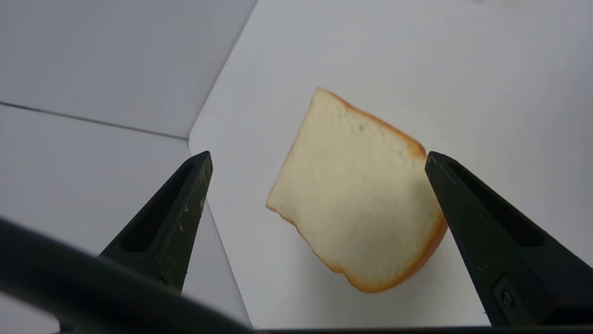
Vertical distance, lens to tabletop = 9.7 inches
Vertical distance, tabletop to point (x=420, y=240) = 3.1 inches
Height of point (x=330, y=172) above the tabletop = 3.1 inches
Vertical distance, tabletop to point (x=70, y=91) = 7.6 inches
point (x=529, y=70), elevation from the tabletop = 0.0 inches
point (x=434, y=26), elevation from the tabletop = 0.0 inches
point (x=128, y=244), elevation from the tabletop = 8.7 inches
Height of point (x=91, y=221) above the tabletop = 6.6 inches
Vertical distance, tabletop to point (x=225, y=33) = 0.8 inches
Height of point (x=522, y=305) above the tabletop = 6.1 inches
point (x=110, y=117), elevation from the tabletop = 5.4 inches
